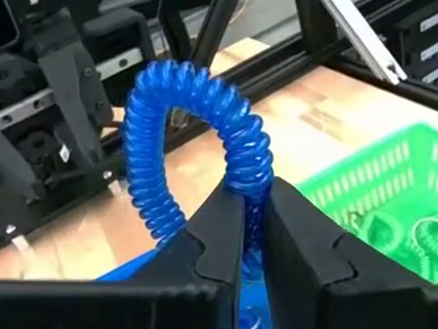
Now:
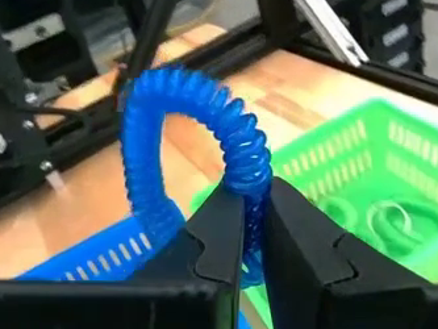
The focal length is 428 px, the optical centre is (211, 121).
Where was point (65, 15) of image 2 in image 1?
[142, 48]
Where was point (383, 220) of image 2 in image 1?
[426, 235]
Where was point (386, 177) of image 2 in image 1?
[427, 194]
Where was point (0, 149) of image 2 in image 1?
[65, 158]
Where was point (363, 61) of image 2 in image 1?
[402, 79]
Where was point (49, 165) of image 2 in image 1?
[110, 174]
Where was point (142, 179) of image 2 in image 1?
moved
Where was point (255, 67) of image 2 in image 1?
[297, 83]
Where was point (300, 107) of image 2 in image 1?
[342, 123]
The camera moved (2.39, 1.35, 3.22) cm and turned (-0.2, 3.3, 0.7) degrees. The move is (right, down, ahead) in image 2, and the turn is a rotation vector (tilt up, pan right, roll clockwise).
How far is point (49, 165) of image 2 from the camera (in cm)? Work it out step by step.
In image 1: (110, 174)
Lens distortion: small
Corrected for the turn = (110, 174) rotated by (0.2, -3.3, -0.7) degrees = (84, 175)
Shift in x = 84 − 49 = 35 px
Pixels from centre = 84 − 211 = -127 px
Depth = (focal length × move right − pixels from centre × move ahead) ÷ shift = (428 × 2.39 − (-127) × 3.22) ÷ 35 = (1022.92 − (-408.94)) ÷ 35 = 1431.86 ÷ 35 = 40.9 cm
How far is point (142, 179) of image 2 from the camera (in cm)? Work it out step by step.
In image 1: it moved, so can't triangulate
Depth ≈ 10.7 cm
